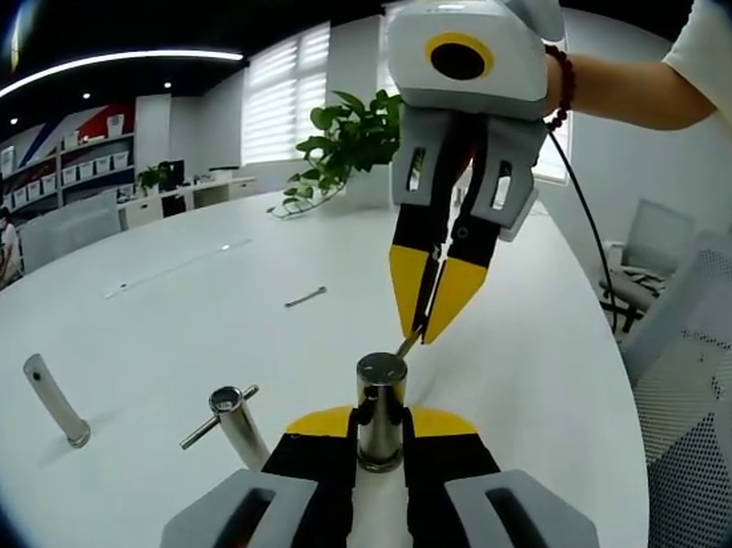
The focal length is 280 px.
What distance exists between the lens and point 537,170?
185.8 centimetres

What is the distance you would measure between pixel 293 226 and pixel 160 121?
213.10 inches

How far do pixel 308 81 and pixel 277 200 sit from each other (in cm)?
272.4

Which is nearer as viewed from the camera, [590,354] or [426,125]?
[426,125]

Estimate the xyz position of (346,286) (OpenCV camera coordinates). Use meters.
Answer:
(-0.022, 0.014, 0.317)

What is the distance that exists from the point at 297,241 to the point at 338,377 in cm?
34.0

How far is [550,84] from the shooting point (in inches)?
4.54

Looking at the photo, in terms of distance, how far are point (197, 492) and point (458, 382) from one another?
17.7 centimetres

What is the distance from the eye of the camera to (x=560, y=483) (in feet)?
0.298

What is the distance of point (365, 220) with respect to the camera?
64.2 centimetres

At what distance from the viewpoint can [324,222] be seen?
62.1cm

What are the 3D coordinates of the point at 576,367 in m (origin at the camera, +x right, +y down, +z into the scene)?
(0.175, 0.077, 0.176)

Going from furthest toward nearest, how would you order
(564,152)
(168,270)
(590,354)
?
(564,152)
(168,270)
(590,354)

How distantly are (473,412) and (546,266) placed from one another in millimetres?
355

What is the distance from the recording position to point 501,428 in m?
0.135

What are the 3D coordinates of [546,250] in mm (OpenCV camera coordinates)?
(364, -51, 485)

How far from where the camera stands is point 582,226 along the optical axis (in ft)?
5.655

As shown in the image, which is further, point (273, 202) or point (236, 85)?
point (236, 85)

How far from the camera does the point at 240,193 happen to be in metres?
2.887

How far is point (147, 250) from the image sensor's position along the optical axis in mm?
459

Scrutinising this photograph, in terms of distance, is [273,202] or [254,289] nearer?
[254,289]

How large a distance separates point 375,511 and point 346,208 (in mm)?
757

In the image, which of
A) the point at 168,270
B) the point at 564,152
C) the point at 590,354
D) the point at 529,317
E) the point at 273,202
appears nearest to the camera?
the point at 590,354
